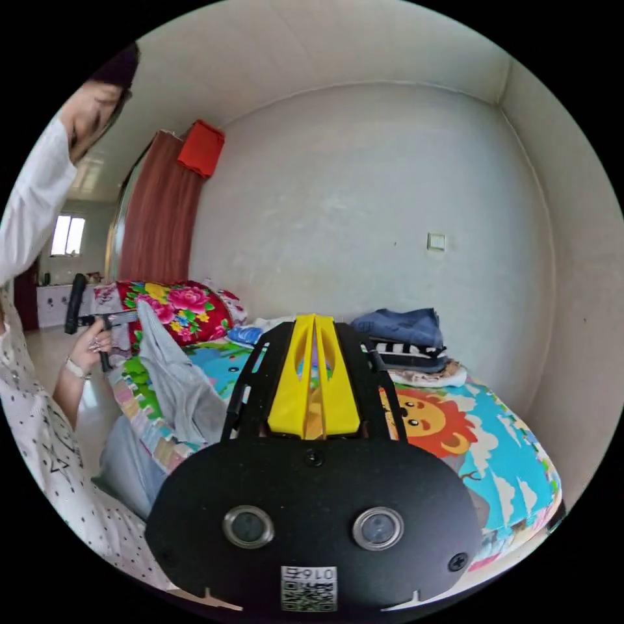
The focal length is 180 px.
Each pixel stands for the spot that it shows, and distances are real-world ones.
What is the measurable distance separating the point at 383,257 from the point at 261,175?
1.365 meters

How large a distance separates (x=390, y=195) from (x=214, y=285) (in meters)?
1.634

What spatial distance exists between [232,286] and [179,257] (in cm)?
79.4

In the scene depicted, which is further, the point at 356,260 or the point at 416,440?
the point at 356,260

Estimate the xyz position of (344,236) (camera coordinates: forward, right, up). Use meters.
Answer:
(1.224, 0.222, 0.579)

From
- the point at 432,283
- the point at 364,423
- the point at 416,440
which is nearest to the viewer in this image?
the point at 364,423

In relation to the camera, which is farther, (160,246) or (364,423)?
(160,246)

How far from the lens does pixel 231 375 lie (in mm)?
752

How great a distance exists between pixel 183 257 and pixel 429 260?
2.339m

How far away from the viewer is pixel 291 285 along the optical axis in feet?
4.643

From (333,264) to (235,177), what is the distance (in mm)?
1461

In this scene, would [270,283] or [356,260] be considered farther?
[270,283]

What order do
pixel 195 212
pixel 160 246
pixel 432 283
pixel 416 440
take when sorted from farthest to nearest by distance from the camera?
pixel 195 212
pixel 160 246
pixel 432 283
pixel 416 440

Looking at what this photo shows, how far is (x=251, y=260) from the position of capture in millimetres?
1510

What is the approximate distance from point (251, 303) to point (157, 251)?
114.8 centimetres

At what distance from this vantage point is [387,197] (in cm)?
108.0

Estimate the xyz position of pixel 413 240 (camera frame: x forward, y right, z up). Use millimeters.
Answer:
(1070, 672, 522)

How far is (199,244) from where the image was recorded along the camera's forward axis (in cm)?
171.3

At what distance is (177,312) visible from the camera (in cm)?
102.0

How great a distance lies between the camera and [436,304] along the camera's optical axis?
3.514ft

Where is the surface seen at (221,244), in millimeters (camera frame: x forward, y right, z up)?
(1603, -912, 734)

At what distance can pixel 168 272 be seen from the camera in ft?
4.995

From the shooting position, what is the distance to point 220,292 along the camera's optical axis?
1444 mm
